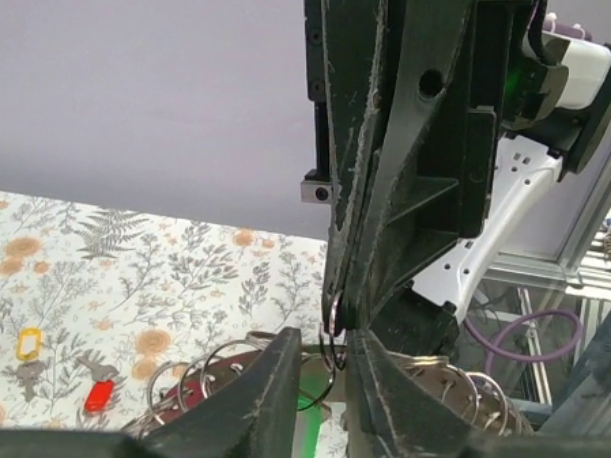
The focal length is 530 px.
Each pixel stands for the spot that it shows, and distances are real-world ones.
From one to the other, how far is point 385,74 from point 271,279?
0.571 metres

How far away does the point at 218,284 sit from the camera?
71.0 cm

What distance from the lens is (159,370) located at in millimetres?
584

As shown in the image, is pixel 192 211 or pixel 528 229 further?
pixel 192 211

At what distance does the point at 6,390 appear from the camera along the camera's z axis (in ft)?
1.827

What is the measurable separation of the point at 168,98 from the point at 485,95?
0.644 metres

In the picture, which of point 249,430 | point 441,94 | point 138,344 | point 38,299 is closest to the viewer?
point 249,430

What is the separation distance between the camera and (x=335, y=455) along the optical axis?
51.7 centimetres

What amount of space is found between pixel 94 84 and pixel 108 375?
1.384 ft

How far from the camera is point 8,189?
0.908 m

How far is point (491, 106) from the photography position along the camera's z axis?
0.197 m

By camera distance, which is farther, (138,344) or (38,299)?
(38,299)

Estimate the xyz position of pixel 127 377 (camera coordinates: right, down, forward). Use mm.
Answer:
(-196, 164, 580)

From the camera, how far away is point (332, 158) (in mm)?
169

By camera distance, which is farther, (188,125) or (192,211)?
(192,211)

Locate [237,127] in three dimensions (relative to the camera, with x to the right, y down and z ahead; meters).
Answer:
(-0.097, -0.145, 0.779)

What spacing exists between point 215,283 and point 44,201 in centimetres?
32.8

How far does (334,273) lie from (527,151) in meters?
0.432

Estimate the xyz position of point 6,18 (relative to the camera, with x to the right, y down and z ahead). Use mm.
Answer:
(-398, -279, 746)

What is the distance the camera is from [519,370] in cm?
62.5

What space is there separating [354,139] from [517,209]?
394mm

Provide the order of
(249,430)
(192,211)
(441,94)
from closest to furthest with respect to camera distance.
(249,430)
(441,94)
(192,211)

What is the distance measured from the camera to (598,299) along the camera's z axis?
0.743m
